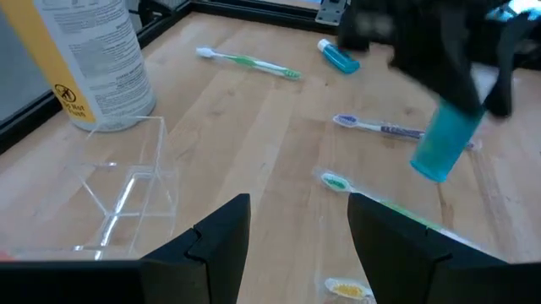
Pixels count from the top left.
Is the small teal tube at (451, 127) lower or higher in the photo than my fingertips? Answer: Higher.
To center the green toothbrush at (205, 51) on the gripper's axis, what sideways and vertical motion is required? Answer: 12.9 cm to the left, 6.2 cm up.
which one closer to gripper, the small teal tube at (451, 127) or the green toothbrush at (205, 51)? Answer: The small teal tube.
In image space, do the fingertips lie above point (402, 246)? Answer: Yes.
